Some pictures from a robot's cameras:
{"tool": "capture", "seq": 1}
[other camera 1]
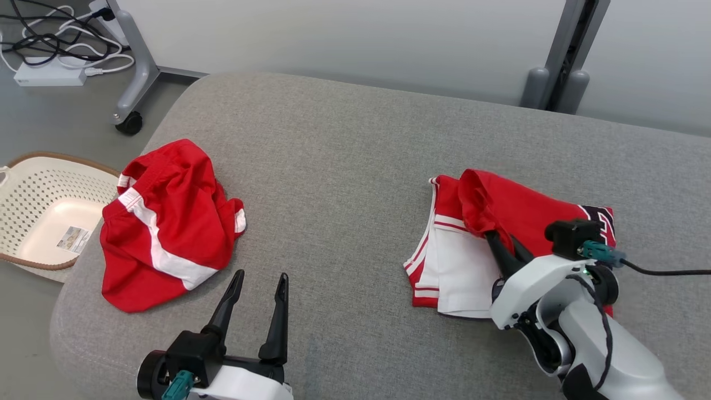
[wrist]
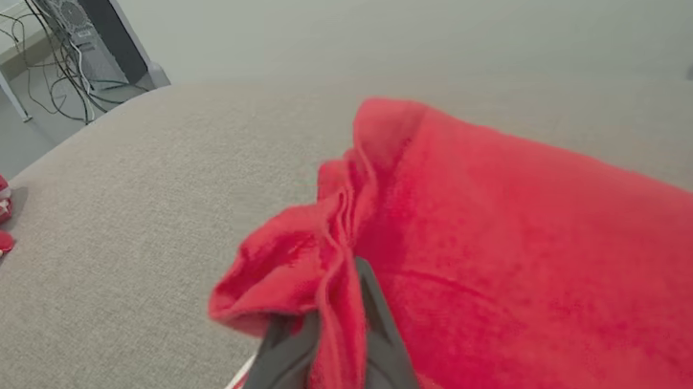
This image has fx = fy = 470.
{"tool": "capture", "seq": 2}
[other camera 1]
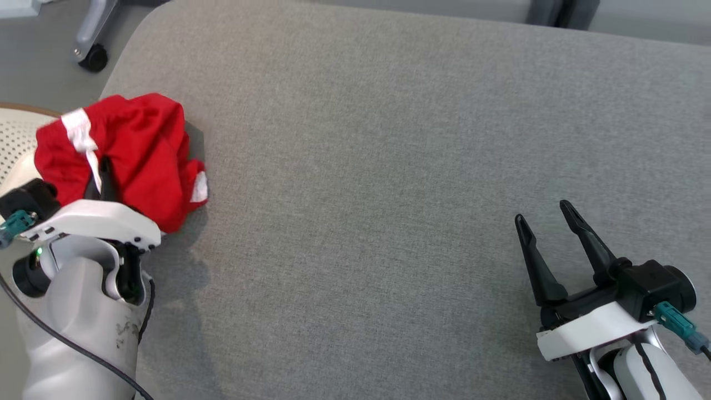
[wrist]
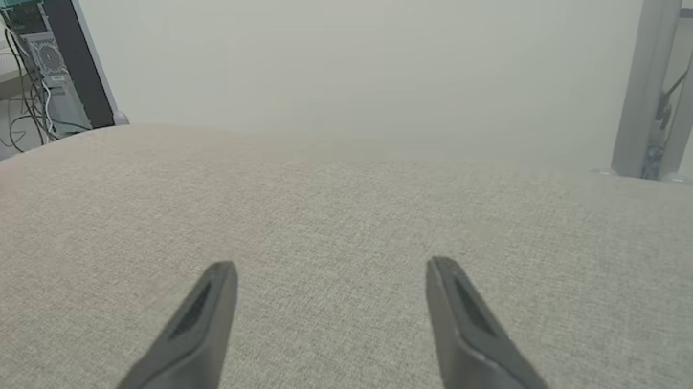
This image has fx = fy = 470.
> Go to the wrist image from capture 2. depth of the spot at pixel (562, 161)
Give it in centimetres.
The depth is 59.3 centimetres.
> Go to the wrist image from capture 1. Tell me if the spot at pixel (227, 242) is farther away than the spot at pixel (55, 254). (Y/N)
N
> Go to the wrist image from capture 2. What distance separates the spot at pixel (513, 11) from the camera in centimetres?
Roughly 54.9 centimetres.
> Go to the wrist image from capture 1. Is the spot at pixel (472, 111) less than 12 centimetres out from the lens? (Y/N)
N
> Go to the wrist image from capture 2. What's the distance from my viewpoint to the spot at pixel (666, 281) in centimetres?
Maybe 20.0 centimetres.
